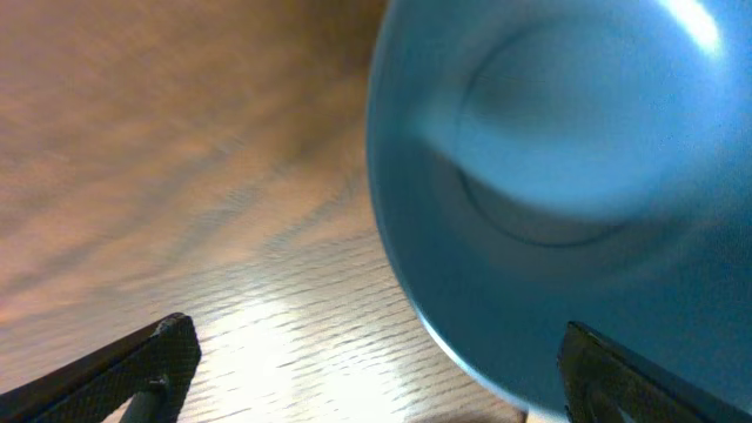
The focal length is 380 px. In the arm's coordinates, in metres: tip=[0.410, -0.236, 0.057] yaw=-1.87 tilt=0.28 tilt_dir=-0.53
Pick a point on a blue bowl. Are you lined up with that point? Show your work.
Blue bowl: pixel (559, 152)
Going straight down, the gripper lands at: (362, 268)
Offset right in the image ≈ 0.079 m
Offset up in the image ≈ 0.049 m
Image right, in the arm's axes = (cos(yaw), sin(yaw)) = (cos(-1.87), sin(-1.87)) = (-0.295, -0.956)
Image up, in the arm's axes = (-sin(yaw), cos(yaw)) = (0.956, -0.295)
Move = offset right × image right + offset up × image up = 0.079 × (-0.295, -0.956) + 0.049 × (0.956, -0.295) = (0.024, -0.090) m
Goal = tip + move = (0.410, -0.236) + (0.024, -0.090) = (0.434, -0.326) m
Distance to move = √(0.024² + (-0.090)²) = 0.093 m
Lined up (within 0.02 m)? 0.093 ≥ 0.02, so no
